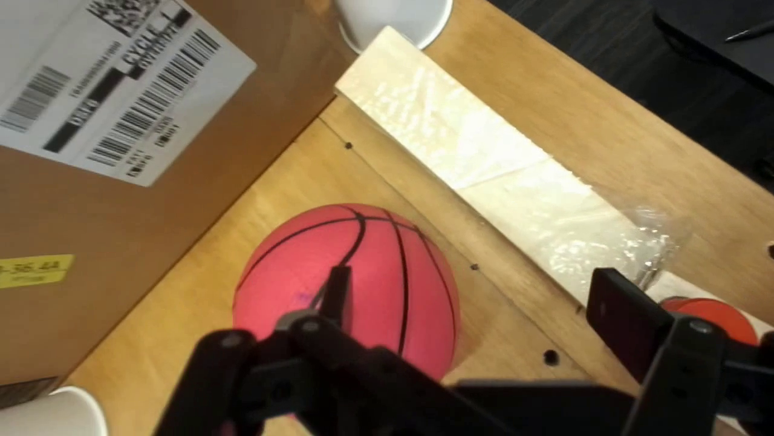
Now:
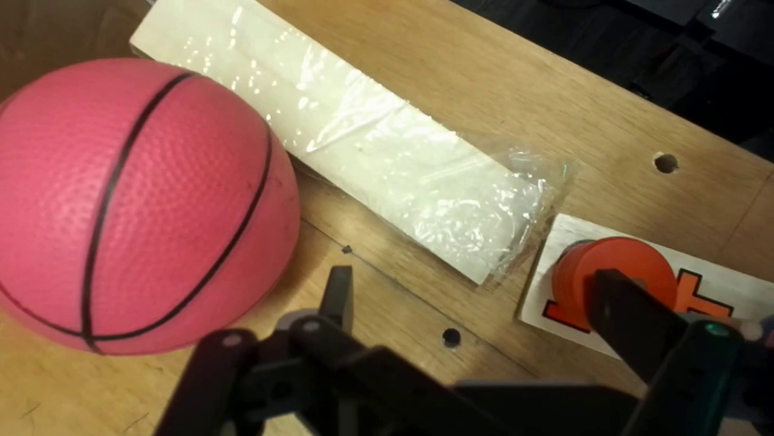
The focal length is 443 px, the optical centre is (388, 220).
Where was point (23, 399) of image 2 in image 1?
[207, 328]
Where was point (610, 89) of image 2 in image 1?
[735, 177]
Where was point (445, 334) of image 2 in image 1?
[546, 353]
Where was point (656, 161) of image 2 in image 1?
[770, 248]
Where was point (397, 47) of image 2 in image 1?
[546, 110]
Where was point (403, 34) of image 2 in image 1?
[553, 100]
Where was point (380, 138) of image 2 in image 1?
[522, 185]
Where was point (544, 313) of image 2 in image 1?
hidden
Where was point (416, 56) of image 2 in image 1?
[562, 120]
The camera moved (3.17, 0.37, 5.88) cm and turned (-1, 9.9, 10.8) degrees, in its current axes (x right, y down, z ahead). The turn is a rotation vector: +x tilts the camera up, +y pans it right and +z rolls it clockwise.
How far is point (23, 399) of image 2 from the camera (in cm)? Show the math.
Same point in image 1: (207, 328)
Lens distortion: small
Corrected for the turn = (207, 328) rotated by (1, -9.9, -10.8) degrees = (137, 371)
Disparity in x = 137 − 23 = 114 px
Pixels from centre = 137 − 388 = -251 px
Depth = (focal length × move right − pixels from centre × move ahead) / disparity = (443 × 3.17 − (-251) × 5.88) / 114 = (1404.31 − (-1475.88)) / 114 = 2880.19 / 114 = 25.3 cm
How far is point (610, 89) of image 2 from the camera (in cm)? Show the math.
Same point in image 1: (735, 177)
Lens distortion: small
Corrected for the turn = (735, 177) rotated by (1, -9.9, -10.8) degrees = (614, 123)
Disparity in y = 123 − 89 = 34 px
Pixels from centre = 123 − 220 = -97 px
Depth = (focal length × move down − pixels from centre × move ahead) / disparity = (443 × 0.37 − (-97) × 5.88) / 34 = (163.91 − (-570.36)) / 34 = 734.27 / 34 = 21.6 cm
